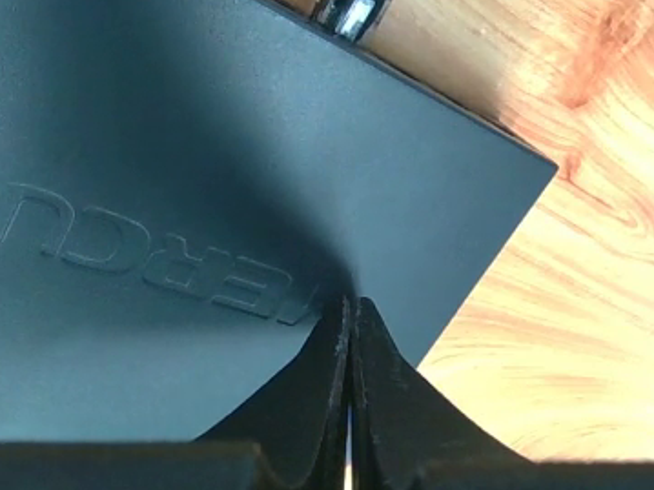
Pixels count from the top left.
<question>If you stretched a string from the surface at <266, 365> straight to the surface at <552, 141>, how long would it be?</question>
<answer>The surface at <266, 365> and the surface at <552, 141> sit about 3.6 inches from each other.</answer>
<question>Give me the depth of the surface at <378, 463>.</question>
<answer>The estimated depth of the surface at <378, 463> from the camera is 2.8 inches.</answer>
<question>What's the 3D distance the surface at <463, 84> to the surface at <378, 463>?</question>
<answer>The Euclidean distance from the surface at <463, 84> to the surface at <378, 463> measures 4.3 inches.</answer>
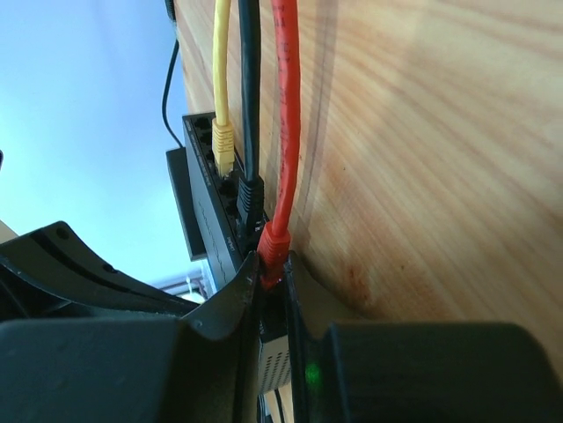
<question>If you stretched a string from the surface at <230, 68> straight to the surface at <85, 85>, how long would it be?</question>
<answer>The surface at <230, 68> and the surface at <85, 85> sit about 11.4 inches from each other.</answer>
<question>Give me the depth of the surface at <91, 182>.</question>
<answer>The estimated depth of the surface at <91, 182> from the camera is 19.2 inches.</answer>
<question>What's the 3D distance the surface at <187, 96> to the surface at <26, 258>?</question>
<answer>The Euclidean distance from the surface at <187, 96> to the surface at <26, 258> measures 9.9 inches.</answer>
